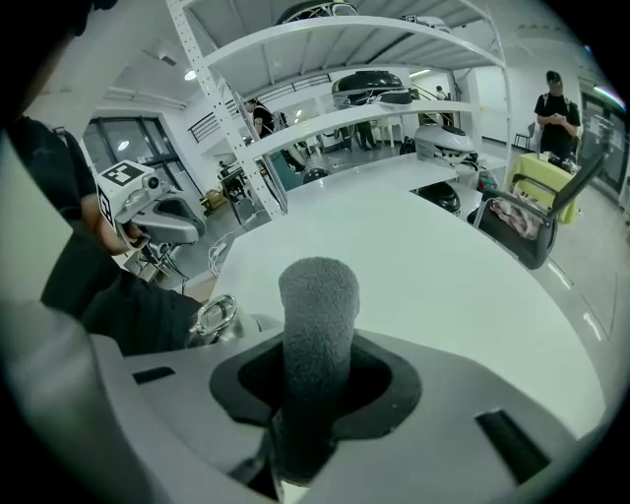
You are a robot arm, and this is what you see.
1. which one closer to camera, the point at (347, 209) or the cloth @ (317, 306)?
The cloth @ (317, 306)
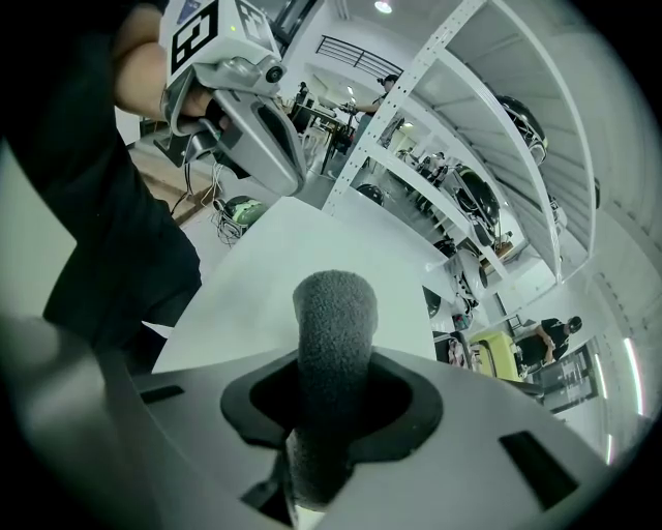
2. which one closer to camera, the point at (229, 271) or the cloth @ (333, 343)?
The cloth @ (333, 343)
